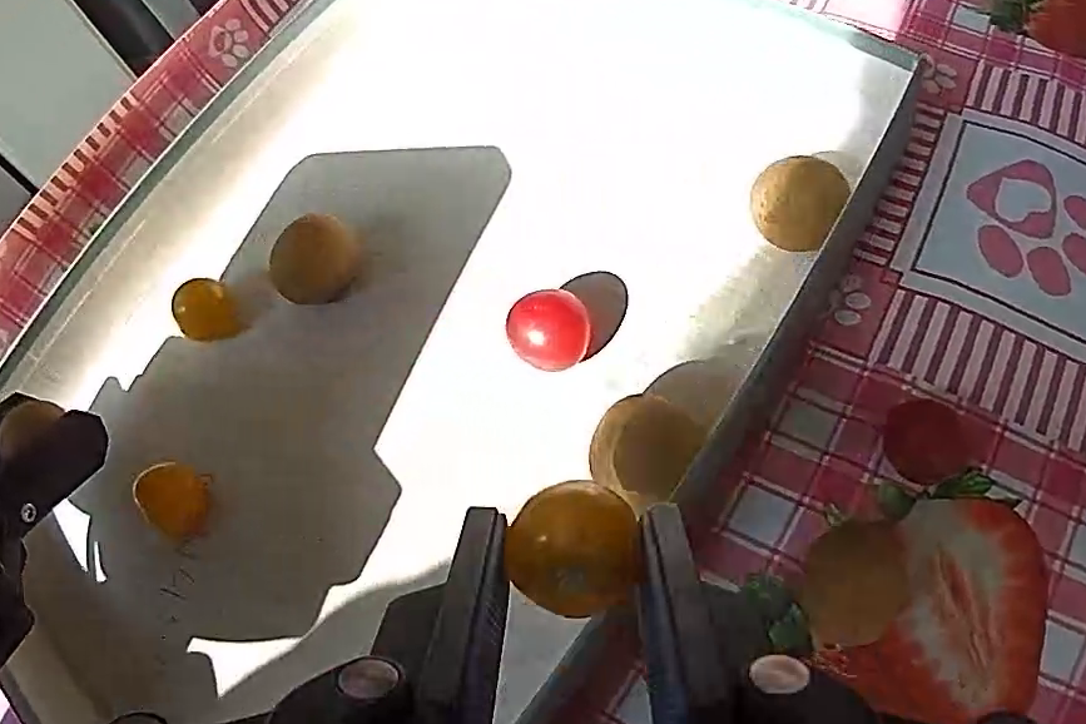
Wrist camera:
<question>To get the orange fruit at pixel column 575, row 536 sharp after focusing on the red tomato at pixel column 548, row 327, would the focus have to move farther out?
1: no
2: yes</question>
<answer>1</answer>
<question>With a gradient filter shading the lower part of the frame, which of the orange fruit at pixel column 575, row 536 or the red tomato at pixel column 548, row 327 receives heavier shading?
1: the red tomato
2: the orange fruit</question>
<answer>2</answer>
